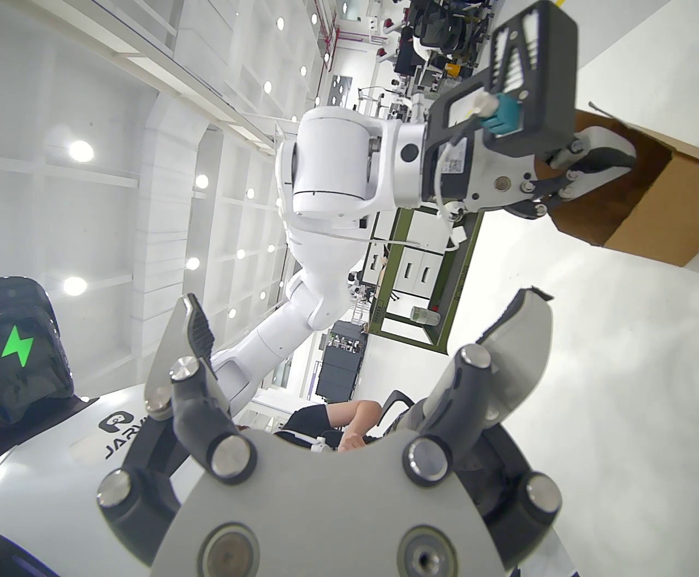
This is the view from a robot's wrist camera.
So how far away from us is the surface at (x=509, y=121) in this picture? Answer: 0.4 ft
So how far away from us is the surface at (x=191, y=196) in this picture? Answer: 13.5 ft
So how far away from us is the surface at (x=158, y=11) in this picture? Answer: 9.0 ft
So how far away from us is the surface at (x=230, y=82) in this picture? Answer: 13.0 ft
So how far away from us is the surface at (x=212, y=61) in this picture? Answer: 11.7 ft
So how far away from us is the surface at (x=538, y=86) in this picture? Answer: 0.4 ft
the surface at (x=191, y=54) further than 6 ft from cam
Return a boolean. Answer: true
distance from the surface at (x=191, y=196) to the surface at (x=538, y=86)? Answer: 15.9 ft
